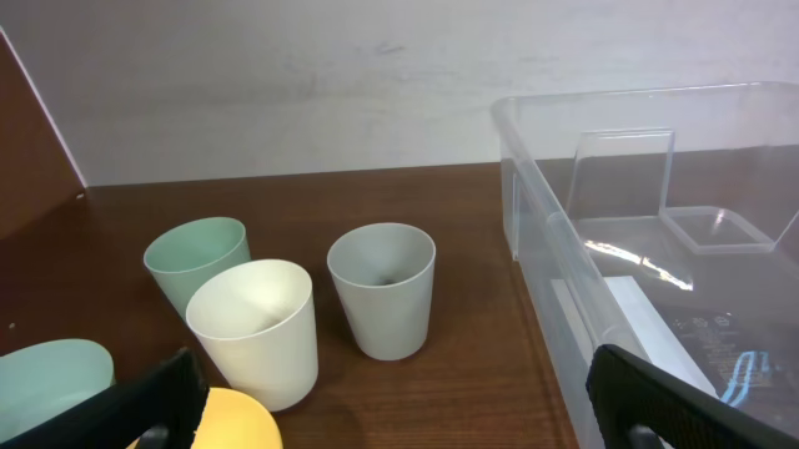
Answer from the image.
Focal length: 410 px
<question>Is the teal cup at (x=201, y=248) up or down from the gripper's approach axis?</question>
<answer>down</answer>
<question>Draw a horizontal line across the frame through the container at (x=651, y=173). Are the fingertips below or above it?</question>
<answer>below</answer>
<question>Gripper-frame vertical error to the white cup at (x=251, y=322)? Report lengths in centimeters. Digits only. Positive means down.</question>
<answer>13</answer>
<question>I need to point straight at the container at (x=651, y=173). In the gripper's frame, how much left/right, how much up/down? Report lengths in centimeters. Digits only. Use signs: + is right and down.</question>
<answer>[26, 7]</answer>
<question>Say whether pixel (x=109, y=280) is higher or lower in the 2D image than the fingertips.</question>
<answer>higher</answer>
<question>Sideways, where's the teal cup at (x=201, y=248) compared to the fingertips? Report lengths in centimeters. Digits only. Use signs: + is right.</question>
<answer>-17</answer>
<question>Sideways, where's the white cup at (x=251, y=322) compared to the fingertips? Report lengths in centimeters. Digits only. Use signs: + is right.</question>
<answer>-11</answer>
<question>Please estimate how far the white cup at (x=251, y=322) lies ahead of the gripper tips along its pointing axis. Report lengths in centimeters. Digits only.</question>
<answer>17</answer>
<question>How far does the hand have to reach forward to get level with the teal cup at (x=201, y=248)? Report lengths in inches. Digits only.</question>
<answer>9</answer>
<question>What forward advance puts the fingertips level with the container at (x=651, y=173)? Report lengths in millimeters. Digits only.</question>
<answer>336</answer>
